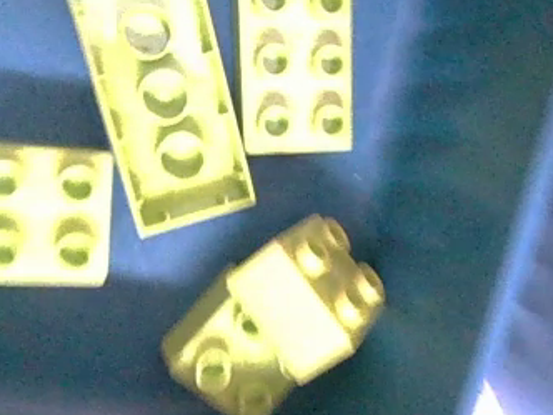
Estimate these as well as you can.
The additional distance from the camera to the spot at pixel (370, 34), beyond the spot at pixel (418, 384), is 3.3 cm.
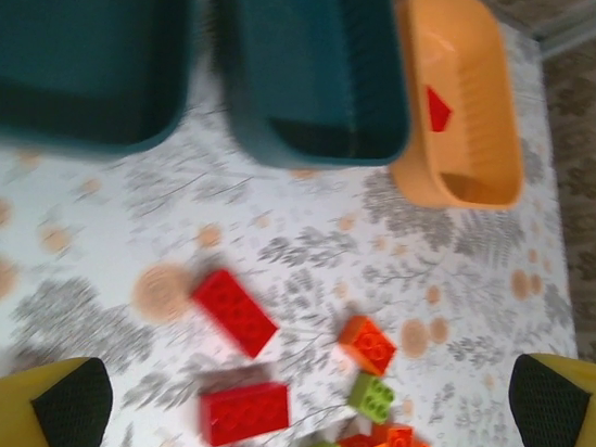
The additional distance from the camera to the spot at pixel (422, 228), beyond the spot at pixel (70, 162), is 18.5 cm.
